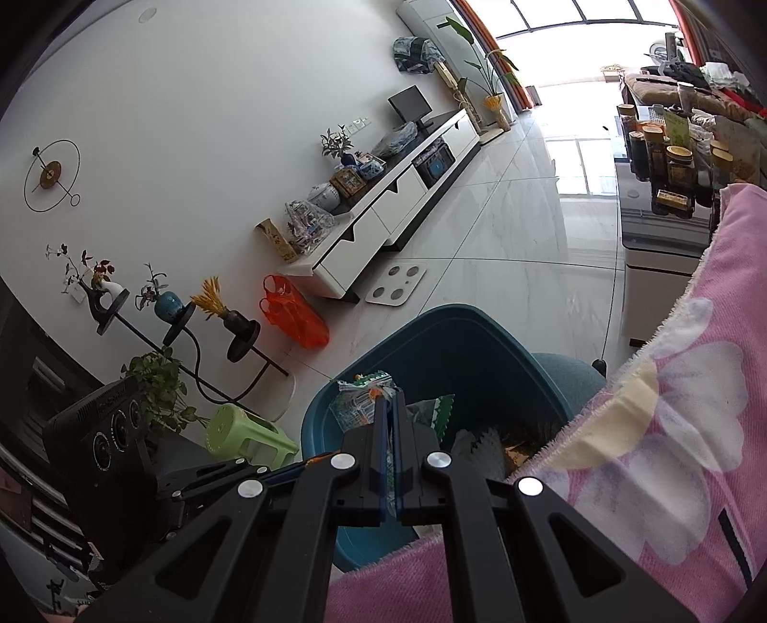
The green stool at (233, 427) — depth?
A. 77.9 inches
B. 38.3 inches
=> B
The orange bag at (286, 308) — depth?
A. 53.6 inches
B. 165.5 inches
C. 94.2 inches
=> A
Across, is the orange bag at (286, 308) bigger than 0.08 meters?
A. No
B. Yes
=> B
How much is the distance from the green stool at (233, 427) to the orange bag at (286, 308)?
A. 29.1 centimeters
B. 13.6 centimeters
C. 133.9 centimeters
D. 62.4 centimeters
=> D
